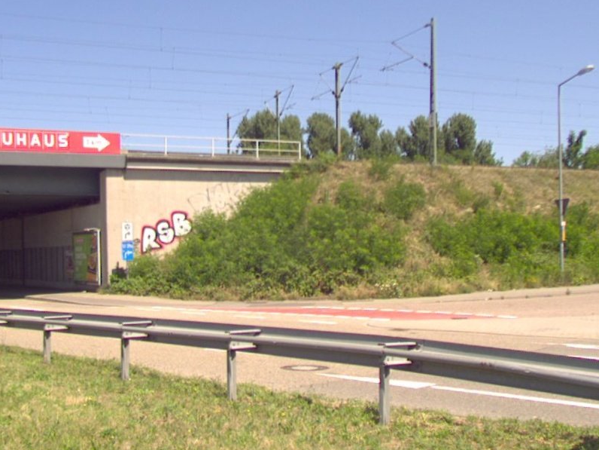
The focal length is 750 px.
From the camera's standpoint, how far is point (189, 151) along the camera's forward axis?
127 ft

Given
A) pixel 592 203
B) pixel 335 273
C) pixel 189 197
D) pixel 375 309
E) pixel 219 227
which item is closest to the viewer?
pixel 375 309

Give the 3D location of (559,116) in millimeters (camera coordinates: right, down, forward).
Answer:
(10855, -4388, 33247)

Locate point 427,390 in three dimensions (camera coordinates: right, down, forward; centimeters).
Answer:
(159, 201, 949)

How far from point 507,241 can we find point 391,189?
5945mm

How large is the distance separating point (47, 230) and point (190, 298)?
1668 centimetres

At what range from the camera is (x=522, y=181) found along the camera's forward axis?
47014 mm

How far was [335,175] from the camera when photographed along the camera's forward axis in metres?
40.5

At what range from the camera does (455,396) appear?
29.8 ft

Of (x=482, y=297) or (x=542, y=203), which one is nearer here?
(x=482, y=297)

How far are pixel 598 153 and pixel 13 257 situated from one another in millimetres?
47943

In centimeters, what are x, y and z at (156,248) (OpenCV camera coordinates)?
(-728, 117, 3769)

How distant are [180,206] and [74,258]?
6.93 metres

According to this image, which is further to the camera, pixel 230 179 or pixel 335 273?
pixel 230 179

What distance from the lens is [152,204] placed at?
37707 millimetres

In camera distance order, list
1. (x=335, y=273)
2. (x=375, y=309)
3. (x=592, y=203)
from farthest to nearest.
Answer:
(x=592, y=203) > (x=335, y=273) > (x=375, y=309)

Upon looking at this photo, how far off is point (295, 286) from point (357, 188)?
827 cm

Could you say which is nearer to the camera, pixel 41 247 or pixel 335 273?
pixel 335 273

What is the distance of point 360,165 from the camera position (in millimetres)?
42477

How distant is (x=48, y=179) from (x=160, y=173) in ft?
18.6

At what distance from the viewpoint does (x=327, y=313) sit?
1006 inches

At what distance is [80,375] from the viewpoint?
963 cm

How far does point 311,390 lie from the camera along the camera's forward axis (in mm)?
9621
